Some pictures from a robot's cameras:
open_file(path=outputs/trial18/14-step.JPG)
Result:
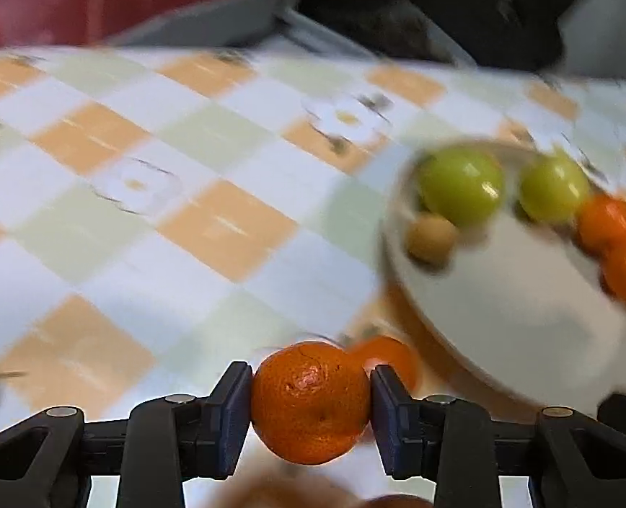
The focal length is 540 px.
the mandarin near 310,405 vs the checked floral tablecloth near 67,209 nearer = The mandarin.
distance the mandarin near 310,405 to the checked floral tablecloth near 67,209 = 0.196 m.
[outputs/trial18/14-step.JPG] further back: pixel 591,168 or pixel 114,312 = Pixel 591,168.
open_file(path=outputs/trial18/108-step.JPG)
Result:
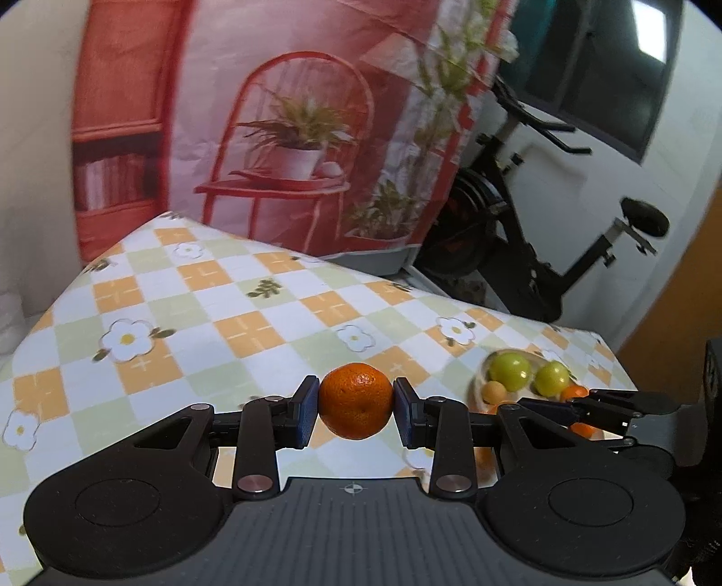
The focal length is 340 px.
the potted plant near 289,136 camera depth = 0.719 m.
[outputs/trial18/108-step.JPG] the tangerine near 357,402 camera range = 0.135 m.
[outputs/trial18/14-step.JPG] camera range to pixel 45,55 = 0.357 m.
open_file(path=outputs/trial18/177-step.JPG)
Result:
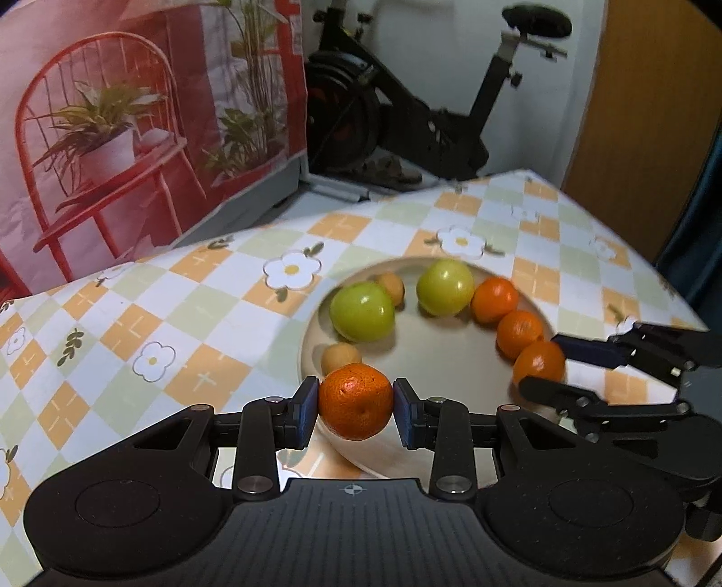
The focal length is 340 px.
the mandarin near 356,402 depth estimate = 0.135 m.
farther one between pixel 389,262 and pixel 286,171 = Pixel 286,171.
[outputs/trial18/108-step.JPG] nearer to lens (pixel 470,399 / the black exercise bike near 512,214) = Pixel 470,399.
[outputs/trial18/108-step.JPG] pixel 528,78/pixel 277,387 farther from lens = Pixel 528,78.
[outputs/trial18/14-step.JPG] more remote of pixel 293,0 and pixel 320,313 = Pixel 293,0.
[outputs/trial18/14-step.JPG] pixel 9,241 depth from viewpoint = 0.248 m.
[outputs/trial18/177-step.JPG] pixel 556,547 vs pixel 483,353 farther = Pixel 483,353.
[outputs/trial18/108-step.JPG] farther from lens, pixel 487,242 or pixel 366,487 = Pixel 487,242.
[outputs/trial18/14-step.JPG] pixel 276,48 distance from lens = 1.288 m.
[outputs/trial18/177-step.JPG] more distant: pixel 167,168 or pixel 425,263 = Pixel 167,168.
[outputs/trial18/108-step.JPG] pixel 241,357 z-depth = 0.302 m.
